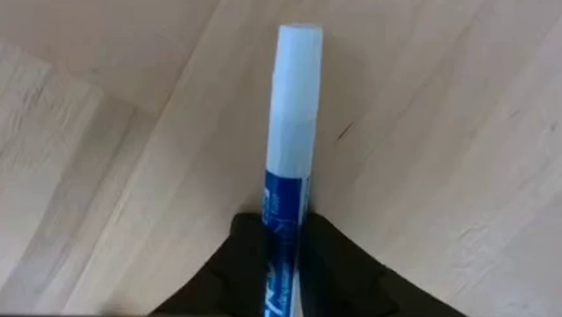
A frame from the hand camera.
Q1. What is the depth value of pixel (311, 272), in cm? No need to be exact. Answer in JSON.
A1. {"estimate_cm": 8}

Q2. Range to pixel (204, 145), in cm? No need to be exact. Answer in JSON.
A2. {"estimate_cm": 9}

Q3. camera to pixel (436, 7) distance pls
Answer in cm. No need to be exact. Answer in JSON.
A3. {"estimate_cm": 8}

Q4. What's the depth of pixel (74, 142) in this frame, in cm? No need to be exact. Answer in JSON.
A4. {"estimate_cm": 8}

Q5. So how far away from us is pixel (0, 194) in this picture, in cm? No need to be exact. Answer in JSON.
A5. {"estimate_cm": 9}

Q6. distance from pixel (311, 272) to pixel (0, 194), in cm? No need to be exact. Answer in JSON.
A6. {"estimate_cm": 7}

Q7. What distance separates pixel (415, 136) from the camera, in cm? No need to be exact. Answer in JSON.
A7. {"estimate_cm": 9}

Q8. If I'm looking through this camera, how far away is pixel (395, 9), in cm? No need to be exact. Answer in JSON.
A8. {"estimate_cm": 8}

